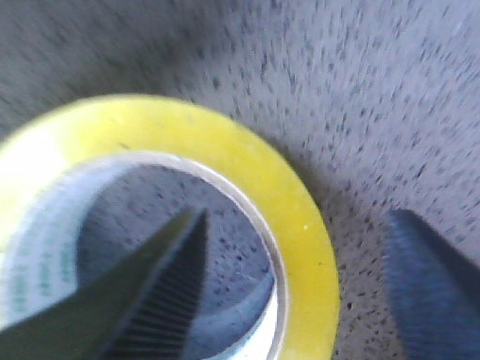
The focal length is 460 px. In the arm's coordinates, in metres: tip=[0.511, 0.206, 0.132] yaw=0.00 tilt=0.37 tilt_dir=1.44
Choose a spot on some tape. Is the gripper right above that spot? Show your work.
Tape: pixel (89, 130)
Where the gripper would land: (306, 242)
Offset right in the picture ~ -0.058 m
Offset up in the picture ~ 0.033 m
Picture right, in the arm's axes = (cos(yaw), sin(yaw)) = (cos(0.00), sin(0.00)) = (1.000, 0.000)
Picture up, in the arm's axes = (-sin(yaw), cos(yaw)) = (0.000, 1.000)
Move = offset right * picture right + offset up * picture up = -0.058 * (1.000, 0.000) + 0.033 * (0.000, 1.000) = (-0.058, 0.033) m
Target = tip + move = (0.511, 0.206) + (-0.058, 0.033) = (0.453, 0.239) m
Length of the move = sqrt((-0.058)**2 + 0.033**2) = 0.067 m
Lined up (within 0.02 m)? 0.067 >= 0.02, so no
